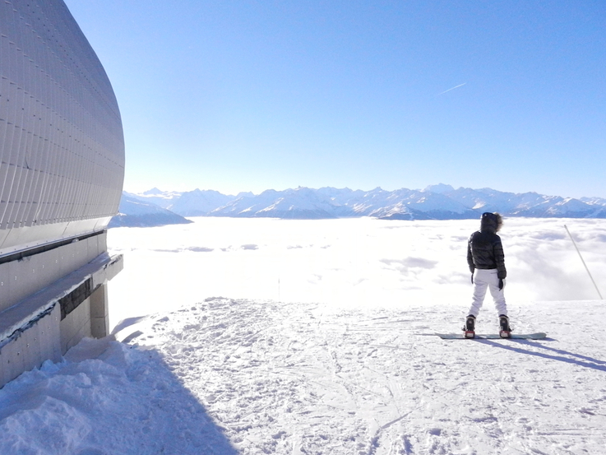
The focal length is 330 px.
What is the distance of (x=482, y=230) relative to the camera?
5.72m

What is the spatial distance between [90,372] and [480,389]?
15.5ft

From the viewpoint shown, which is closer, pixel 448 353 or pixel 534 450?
pixel 534 450

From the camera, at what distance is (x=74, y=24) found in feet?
32.0

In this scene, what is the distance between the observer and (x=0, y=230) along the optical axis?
5.10 m

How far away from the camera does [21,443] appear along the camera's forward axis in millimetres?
2585

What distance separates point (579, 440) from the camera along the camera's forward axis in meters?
2.95

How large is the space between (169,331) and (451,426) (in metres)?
4.93

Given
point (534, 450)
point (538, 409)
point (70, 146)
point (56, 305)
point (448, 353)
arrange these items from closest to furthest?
point (534, 450), point (538, 409), point (448, 353), point (56, 305), point (70, 146)

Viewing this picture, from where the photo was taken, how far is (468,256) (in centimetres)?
613

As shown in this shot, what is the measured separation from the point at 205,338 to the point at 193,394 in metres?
2.06

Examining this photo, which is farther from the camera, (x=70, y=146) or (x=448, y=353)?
(x=70, y=146)

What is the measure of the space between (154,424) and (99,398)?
0.68m

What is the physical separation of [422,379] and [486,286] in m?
2.44

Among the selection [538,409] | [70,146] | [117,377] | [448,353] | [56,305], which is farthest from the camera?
[70,146]

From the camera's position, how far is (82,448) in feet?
9.25

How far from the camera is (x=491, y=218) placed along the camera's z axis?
5.75 m

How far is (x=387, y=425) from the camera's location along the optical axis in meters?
3.30

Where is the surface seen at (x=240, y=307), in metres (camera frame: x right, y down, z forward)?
(-1.52, 1.95, 8.17)

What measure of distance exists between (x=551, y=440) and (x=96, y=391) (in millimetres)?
4487

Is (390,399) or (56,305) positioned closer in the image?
(390,399)

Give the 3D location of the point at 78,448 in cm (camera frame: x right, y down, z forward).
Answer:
(-185, 183, 280)

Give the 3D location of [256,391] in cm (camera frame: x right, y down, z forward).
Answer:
(-56, 198, 406)
